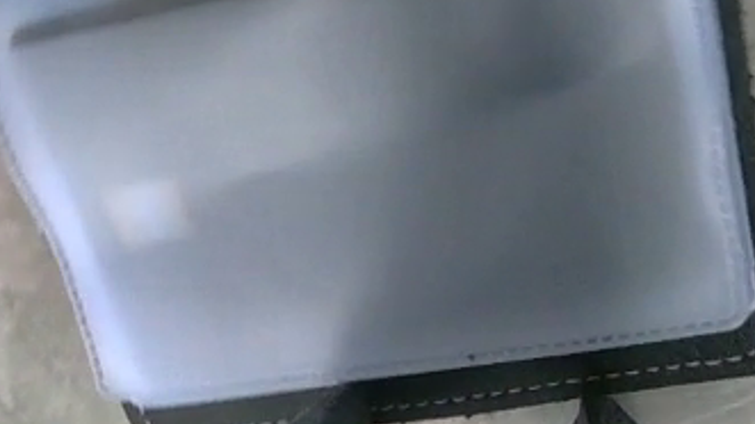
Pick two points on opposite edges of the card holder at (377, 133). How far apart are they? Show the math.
Actual size ≈ 10.0 cm
Edges: (5, 145), (739, 45)
Size in pixels = √((739 - 5)² + (145 - 45)²) = 741 px
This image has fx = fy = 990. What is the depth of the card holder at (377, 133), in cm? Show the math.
Depth = focal length × actual size / size in pixels = 990 × 10.0 / 741 = 13.4 cm
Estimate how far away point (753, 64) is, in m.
0.128
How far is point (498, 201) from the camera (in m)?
0.129
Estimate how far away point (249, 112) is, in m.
0.127
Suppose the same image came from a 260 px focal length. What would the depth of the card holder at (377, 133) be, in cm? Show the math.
Depth = focal length × actual size / size in pixels = 260 × 10.0 / 741 = 3.5 cm
